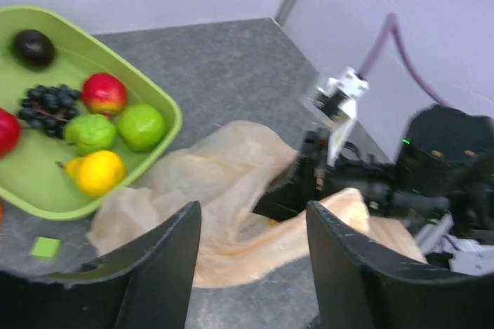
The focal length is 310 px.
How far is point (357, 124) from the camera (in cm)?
83.2
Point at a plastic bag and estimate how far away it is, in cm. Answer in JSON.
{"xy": [220, 172], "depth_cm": 41.0}
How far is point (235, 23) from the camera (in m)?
0.84
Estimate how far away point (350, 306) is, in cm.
8.1
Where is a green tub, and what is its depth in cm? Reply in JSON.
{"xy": [24, 177], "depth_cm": 44.9}
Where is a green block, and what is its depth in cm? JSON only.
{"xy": [47, 245], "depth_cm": 40.1}
